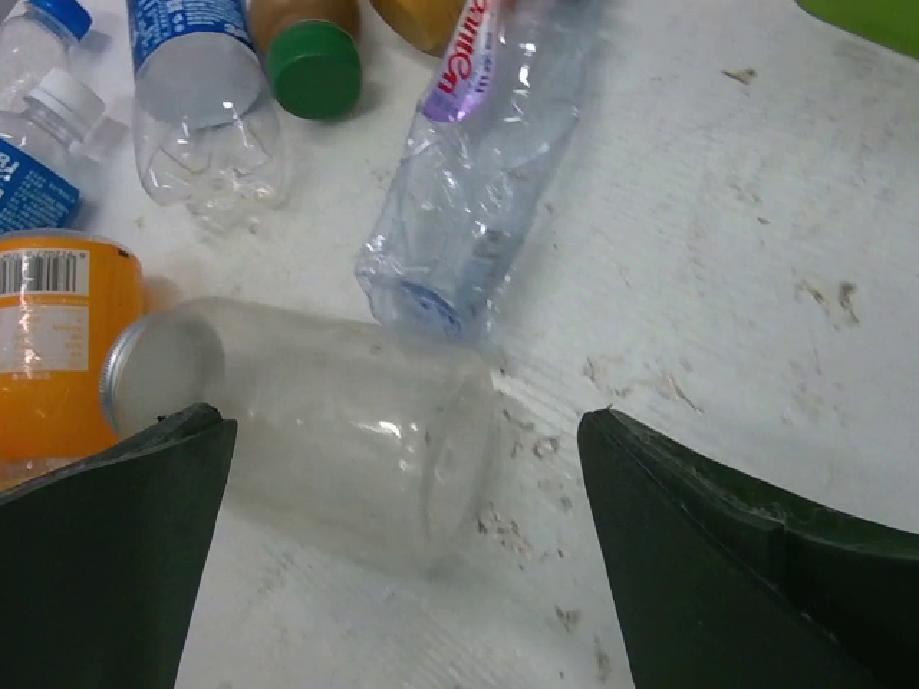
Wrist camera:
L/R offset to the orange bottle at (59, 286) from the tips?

138 millimetres left.

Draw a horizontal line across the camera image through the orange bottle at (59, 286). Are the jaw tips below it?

Yes.

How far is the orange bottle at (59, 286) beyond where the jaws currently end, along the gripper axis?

93 millimetres.

